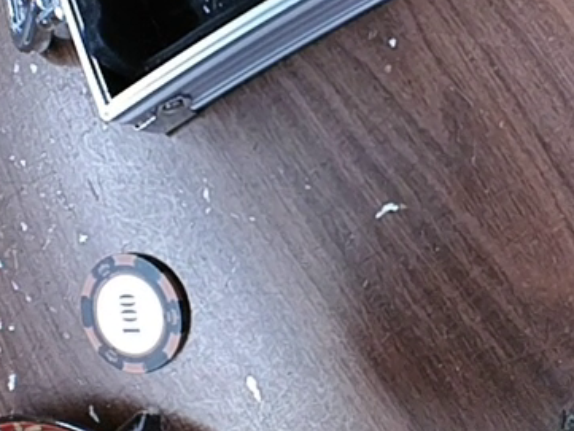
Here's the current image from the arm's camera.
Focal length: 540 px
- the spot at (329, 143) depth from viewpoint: 156 mm
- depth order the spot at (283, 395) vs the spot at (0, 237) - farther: The spot at (0, 237)
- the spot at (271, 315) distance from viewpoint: 161 mm
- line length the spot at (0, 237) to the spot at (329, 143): 133 mm
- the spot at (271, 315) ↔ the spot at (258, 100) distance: 65 mm
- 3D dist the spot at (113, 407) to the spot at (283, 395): 64 mm
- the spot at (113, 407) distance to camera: 177 mm
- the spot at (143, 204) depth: 173 mm
